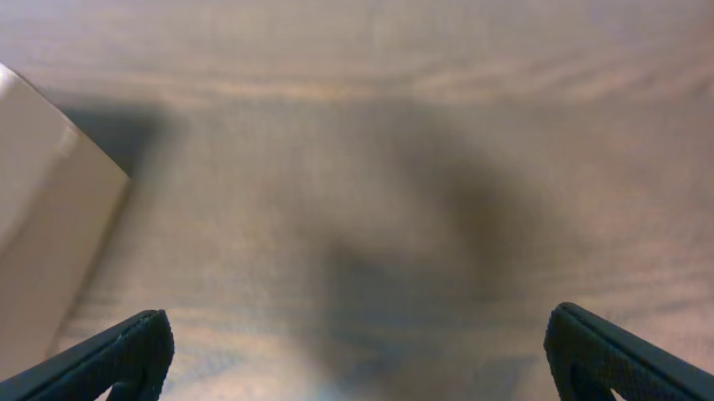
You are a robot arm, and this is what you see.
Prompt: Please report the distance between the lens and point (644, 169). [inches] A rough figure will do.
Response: Maybe 10 inches.

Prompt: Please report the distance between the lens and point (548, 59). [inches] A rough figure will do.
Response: Maybe 12 inches.

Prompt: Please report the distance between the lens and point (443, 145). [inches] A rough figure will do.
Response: Maybe 10 inches.

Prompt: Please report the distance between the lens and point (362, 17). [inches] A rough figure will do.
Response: Maybe 13 inches.

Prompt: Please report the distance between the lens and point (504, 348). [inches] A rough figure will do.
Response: Maybe 8 inches.

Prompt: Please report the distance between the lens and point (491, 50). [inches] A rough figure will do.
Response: Maybe 12 inches.

